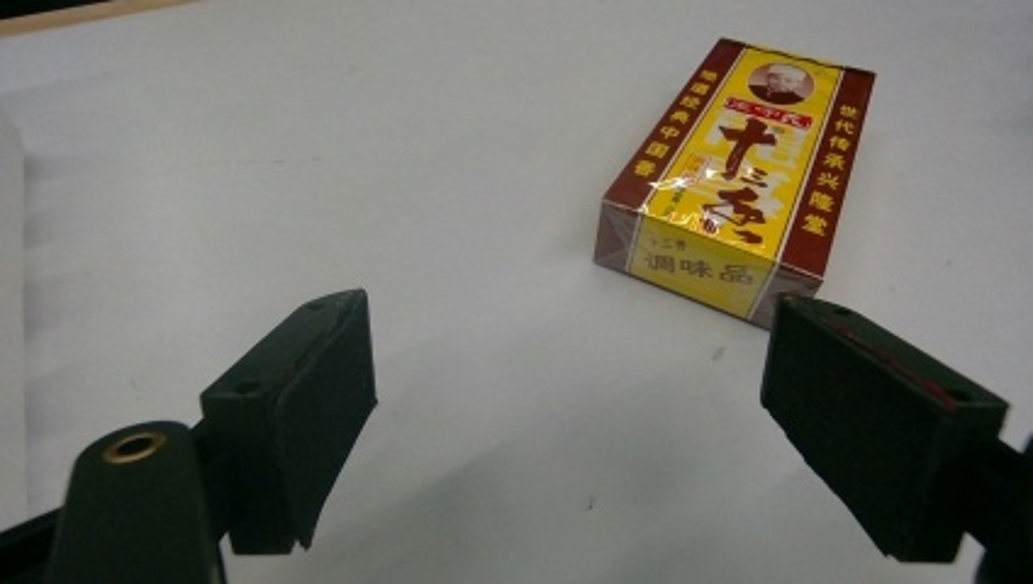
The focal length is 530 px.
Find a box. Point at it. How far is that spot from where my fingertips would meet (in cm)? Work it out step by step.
Where the fingertips would meet: at (561, 327), depth ≈ 11.4 cm
Box: at (722, 200), depth ≈ 14.3 cm
Ahead = object depth - fingertip depth = 14.3 - 11.4 = 2.9 cm
Right of the fingertips ≈ 4.6 cm
Down from the fingertips ≈ -3.2 cm
Total distance = √(ahead² + right² + down²) = √(2.9² + 4.6² + (-3.2)²) = 6.3 cm
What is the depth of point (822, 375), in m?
0.081
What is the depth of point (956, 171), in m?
0.193
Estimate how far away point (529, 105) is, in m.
0.219
